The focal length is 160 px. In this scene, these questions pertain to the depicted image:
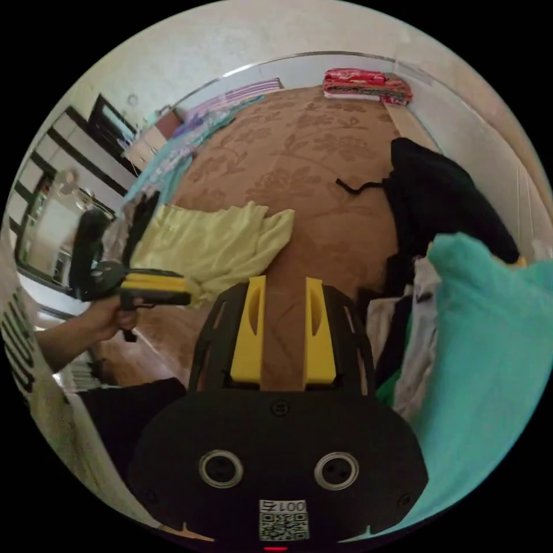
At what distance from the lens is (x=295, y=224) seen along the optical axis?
363 mm

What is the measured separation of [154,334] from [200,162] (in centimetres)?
84.2

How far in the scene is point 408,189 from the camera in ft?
0.811

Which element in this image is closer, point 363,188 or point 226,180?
point 363,188

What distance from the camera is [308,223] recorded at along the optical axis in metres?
0.354

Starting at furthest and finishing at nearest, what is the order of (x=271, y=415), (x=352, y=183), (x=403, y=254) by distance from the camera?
(x=352, y=183), (x=403, y=254), (x=271, y=415)

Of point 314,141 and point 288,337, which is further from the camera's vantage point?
point 314,141

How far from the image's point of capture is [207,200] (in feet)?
1.685

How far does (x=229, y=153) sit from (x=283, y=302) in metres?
0.727

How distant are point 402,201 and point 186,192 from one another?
31.05 inches

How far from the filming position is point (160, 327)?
38.7 centimetres

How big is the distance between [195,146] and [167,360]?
1.211 metres

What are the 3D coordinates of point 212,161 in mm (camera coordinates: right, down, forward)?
(-324, -585, 621)

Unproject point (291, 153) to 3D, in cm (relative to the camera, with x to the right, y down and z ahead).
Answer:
(4.4, -44.1, 45.7)

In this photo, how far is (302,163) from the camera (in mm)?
425

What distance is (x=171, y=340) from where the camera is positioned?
36.6 centimetres

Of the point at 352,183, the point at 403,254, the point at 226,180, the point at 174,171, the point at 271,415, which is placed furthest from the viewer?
the point at 174,171

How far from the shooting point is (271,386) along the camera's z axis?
276 millimetres

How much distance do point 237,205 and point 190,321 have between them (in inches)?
13.64

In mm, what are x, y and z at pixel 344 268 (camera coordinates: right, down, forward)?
(128, -27, 301)

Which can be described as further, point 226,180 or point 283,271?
point 226,180

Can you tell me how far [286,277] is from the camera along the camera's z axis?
1.087ft
